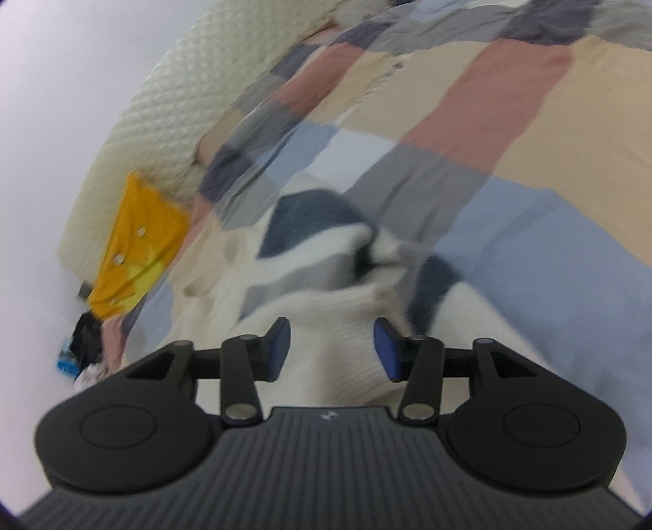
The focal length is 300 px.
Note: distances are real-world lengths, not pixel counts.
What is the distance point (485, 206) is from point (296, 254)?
0.173 m

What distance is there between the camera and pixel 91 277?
1.070 meters

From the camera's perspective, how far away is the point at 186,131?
3.165 ft

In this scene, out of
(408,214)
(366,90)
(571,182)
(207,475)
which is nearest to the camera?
(207,475)

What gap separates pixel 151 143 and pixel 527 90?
1.161 m

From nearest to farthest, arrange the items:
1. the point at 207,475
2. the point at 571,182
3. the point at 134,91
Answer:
the point at 207,475 → the point at 571,182 → the point at 134,91

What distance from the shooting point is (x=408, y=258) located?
0.211 meters

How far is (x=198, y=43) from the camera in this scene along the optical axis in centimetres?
83.3

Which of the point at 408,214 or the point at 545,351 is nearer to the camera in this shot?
the point at 545,351

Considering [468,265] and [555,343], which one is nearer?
[555,343]

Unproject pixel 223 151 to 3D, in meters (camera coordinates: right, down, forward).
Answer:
(-0.297, -0.279, 0.764)

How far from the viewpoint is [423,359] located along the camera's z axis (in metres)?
0.081

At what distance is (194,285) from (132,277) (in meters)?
0.687

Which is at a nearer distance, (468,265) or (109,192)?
(468,265)

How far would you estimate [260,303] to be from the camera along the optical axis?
0.973 ft

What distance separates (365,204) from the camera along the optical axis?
0.341 m

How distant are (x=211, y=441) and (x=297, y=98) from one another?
0.785 m

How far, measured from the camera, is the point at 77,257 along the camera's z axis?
1020mm

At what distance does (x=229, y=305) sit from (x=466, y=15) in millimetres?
695

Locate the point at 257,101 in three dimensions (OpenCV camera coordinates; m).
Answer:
(-0.239, -0.485, 0.864)

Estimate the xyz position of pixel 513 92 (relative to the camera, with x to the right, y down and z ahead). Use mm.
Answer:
(203, -179, 258)

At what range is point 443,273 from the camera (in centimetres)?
18.3

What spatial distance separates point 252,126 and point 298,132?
146 mm
